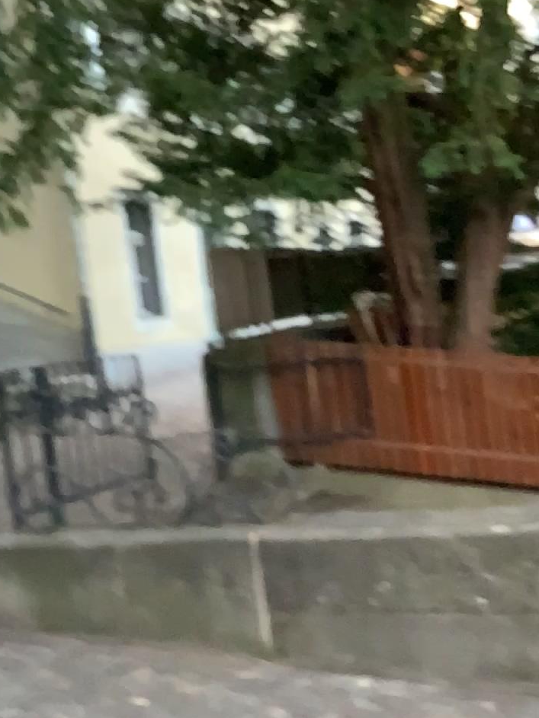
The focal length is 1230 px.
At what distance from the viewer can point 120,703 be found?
192 inches

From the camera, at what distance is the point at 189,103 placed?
4.91 m

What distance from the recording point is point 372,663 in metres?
4.90

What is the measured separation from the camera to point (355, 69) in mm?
4733

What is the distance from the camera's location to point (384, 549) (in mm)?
4843

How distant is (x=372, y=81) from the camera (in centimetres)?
472

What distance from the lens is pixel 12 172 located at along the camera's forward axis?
4815 mm
